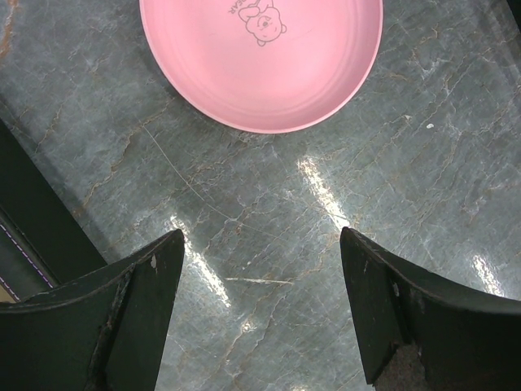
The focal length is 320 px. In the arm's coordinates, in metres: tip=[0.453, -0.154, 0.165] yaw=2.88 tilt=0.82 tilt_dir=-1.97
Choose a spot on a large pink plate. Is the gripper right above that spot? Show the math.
Large pink plate: at (264, 65)
Spot straight below the gripper: (240, 204)
Error right in the image ≈ 0.022 m
Error up in the image ≈ 0.124 m
Image right, in the arm's axes = (cos(yaw), sin(yaw)) = (cos(2.88), sin(2.88)) = (-0.966, 0.259)
Image up, in the arm's axes = (-sin(yaw), cos(yaw)) = (-0.259, -0.966)
Move = error right · image right + error up · image up = 0.022 · (-0.966, 0.259) + 0.124 · (-0.259, -0.966) = (-0.053, -0.114) m
Target = tip + move = (0.453, -0.154) + (-0.053, -0.114) = (0.400, -0.268) m
Distance to move = √((-0.053)² + (-0.114)²) = 0.126 m
Lined up (within 0.02 m)? 0.126 ≥ 0.02, so no
